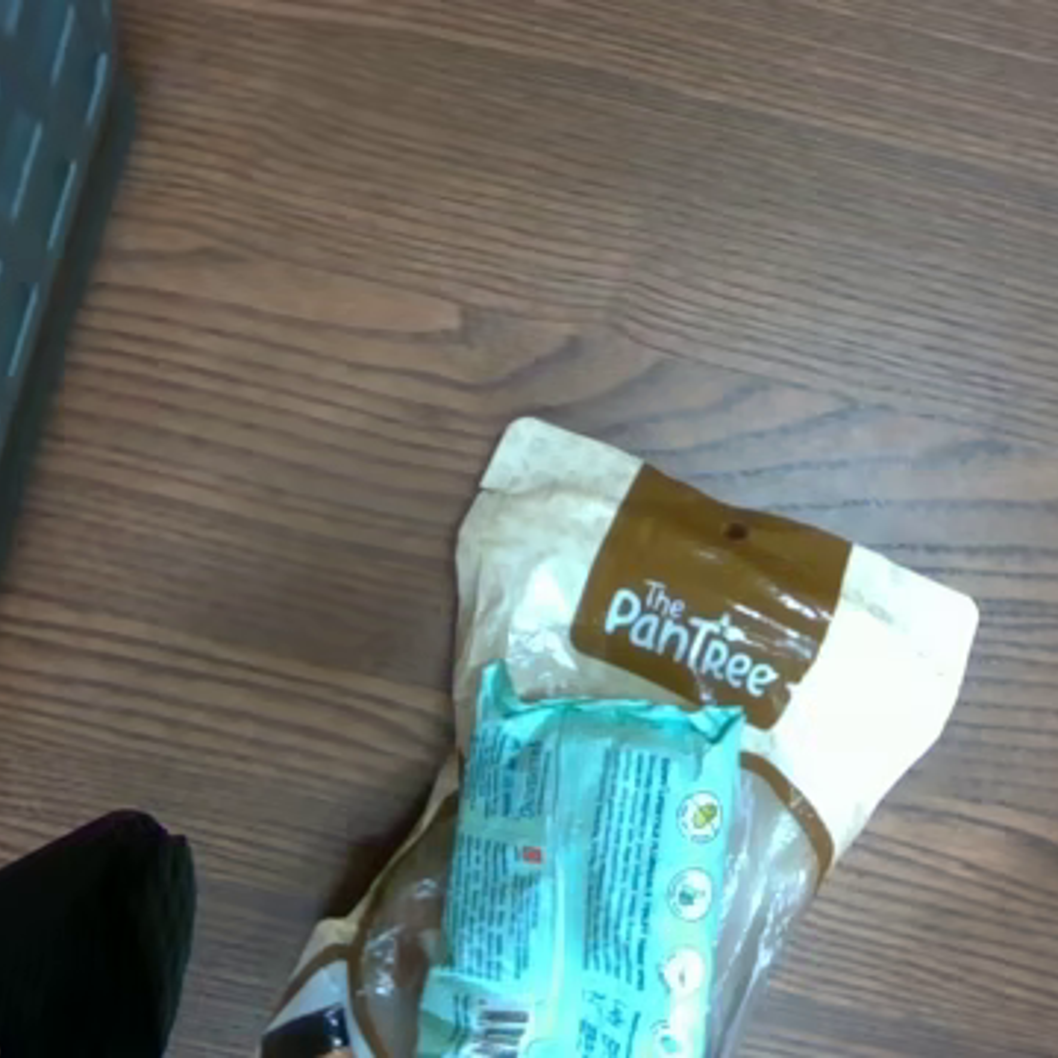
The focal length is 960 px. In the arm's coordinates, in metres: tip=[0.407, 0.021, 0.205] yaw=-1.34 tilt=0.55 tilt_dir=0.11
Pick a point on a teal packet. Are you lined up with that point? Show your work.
Teal packet: at (574, 968)
Where the gripper would land: (581, 715)
Gap right in the picture ≈ -0.001 m
Gap up in the picture ≈ -0.065 m
Picture right, in the arm's axes = (cos(yaw), sin(yaw)) = (cos(-1.34), sin(-1.34)) = (0.229, -0.973)
Picture up, in the arm's axes = (-sin(yaw), cos(yaw)) = (0.973, 0.229)
Move = gap right * picture right + gap up * picture up = -0.001 * (0.229, -0.973) + (-0.065) * (0.973, 0.229) = (-0.063, -0.014) m
Goal = tip + move = (0.407, 0.021) + (-0.063, -0.014) = (0.344, 0.007) m
Distance to move = sqrt((-0.063)^2 + (-0.014)^2) = 0.065 m
Lined up (within 0.02 m)? 0.065 >= 0.02, so no
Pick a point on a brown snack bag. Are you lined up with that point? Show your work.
Brown snack bag: at (650, 592)
Where the gripper would land: (581, 715)
Gap right in the picture ≈ 0.019 m
Gap up in the picture ≈ 0.034 m
Picture right, in the arm's axes = (cos(yaw), sin(yaw)) = (cos(-1.34), sin(-1.34)) = (0.229, -0.973)
Picture up, in the arm's axes = (-sin(yaw), cos(yaw)) = (0.973, 0.229)
Move = gap right * picture right + gap up * picture up = 0.019 * (0.229, -0.973) + 0.034 * (0.973, 0.229) = (0.037, -0.011) m
Goal = tip + move = (0.407, 0.021) + (0.037, -0.011) = (0.444, 0.010) m
Distance to move = sqrt(0.037^2 + (-0.011)^2) = 0.039 m
Lined up (within 0.02 m)? 0.039 >= 0.02, so no
